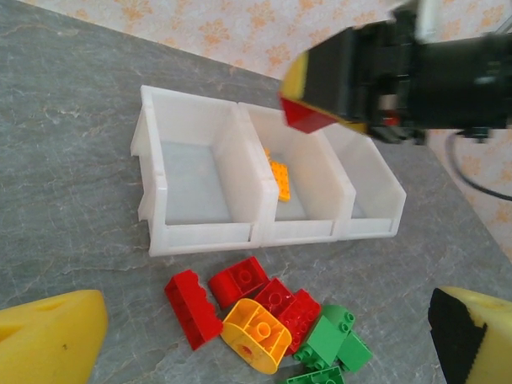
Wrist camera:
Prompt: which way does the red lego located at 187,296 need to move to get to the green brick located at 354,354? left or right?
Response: Right

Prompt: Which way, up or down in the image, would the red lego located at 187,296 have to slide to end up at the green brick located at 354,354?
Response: Down

